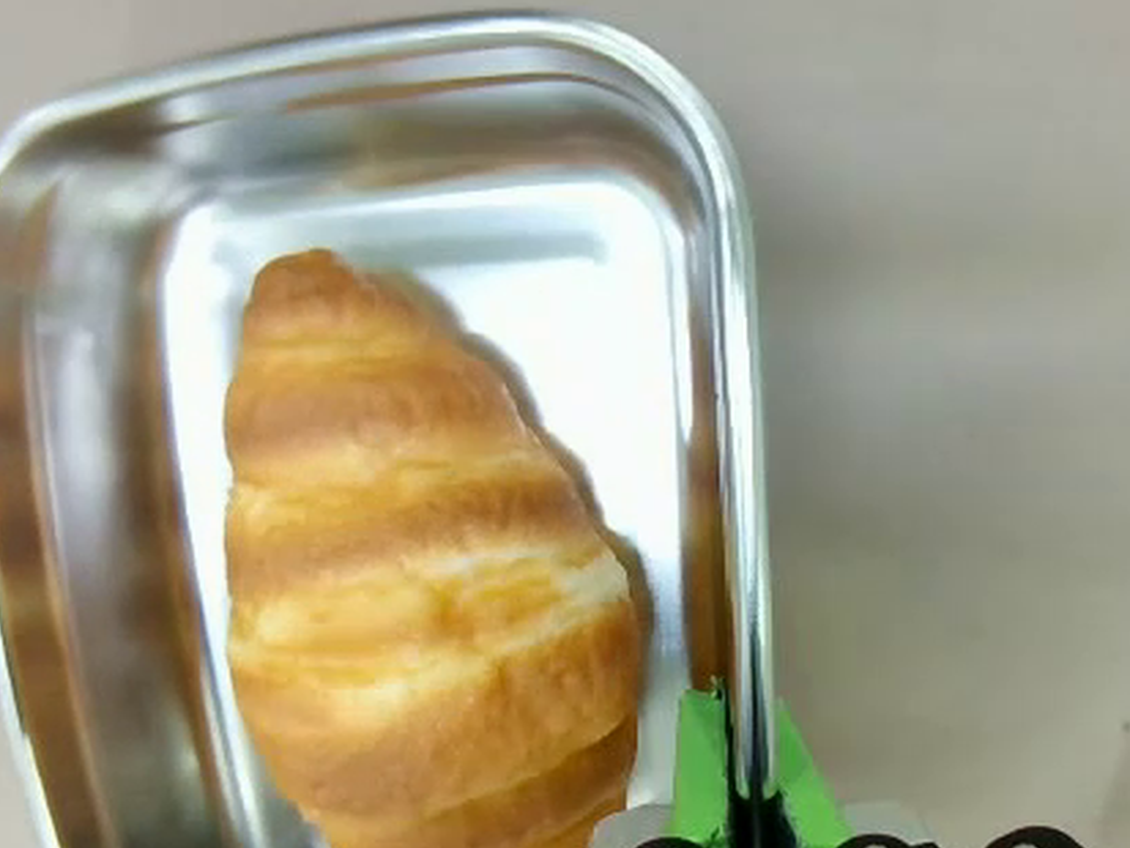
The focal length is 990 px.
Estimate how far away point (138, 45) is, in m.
0.199
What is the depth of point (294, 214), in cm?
16.7
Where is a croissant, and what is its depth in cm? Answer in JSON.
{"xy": [436, 646], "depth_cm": 13.8}
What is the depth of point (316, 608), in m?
0.138
